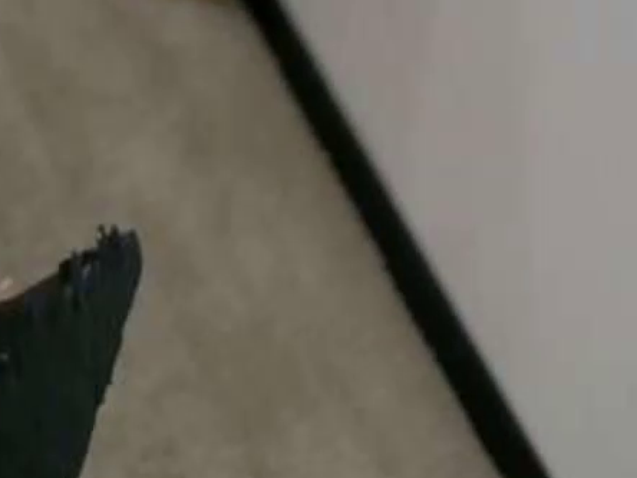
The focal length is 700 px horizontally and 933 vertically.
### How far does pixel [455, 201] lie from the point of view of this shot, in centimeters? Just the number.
81.2

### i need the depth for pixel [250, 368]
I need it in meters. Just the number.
0.567

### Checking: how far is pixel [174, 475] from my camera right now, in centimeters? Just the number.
45.7

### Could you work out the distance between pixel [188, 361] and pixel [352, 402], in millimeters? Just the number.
181

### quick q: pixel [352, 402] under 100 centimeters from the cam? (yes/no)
yes

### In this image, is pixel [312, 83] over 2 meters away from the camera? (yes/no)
no

